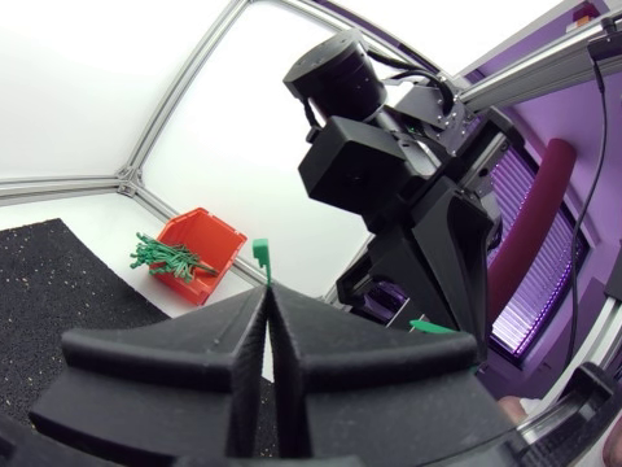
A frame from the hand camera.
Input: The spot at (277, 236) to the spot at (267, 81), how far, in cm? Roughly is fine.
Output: Roughly 44 cm in a straight line.
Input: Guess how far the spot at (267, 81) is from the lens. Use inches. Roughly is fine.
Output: Roughly 29 in.
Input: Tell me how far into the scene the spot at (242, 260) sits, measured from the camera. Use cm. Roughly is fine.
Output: Somewhere near 81 cm.
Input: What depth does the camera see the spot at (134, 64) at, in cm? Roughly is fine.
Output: The spot at (134, 64) sits about 51 cm away.
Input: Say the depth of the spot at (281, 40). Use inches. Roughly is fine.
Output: 28 in or so.
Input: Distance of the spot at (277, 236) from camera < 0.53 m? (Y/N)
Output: N.
